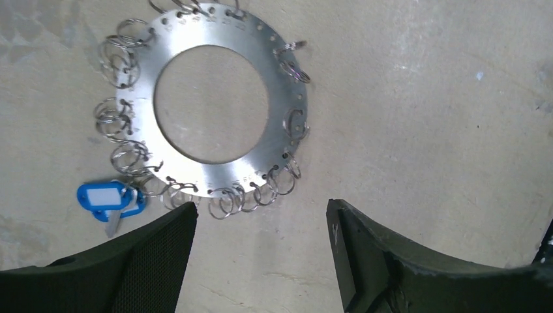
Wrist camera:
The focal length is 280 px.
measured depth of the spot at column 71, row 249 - 0.24 m
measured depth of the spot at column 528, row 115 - 0.20 m
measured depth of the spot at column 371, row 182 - 0.22 m
